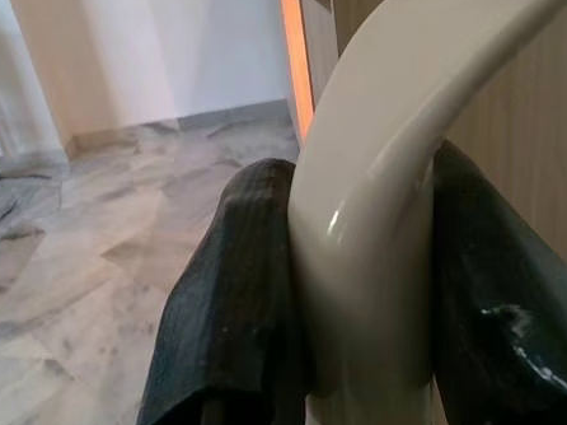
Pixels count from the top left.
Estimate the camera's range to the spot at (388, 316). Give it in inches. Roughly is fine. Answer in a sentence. From the lens, the spot at (388, 316) is about 3 inches away.
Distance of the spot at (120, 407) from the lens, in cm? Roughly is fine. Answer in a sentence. From the lens, the spot at (120, 407) is about 115 centimetres away.
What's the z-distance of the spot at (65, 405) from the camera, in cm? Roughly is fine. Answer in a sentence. The spot at (65, 405) appears at a camera distance of 118 centimetres.
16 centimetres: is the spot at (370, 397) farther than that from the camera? nope
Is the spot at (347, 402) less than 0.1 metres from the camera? yep
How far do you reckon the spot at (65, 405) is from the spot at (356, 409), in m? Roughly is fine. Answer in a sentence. The segment joining the spot at (65, 405) and the spot at (356, 409) has a length of 1.28 metres.
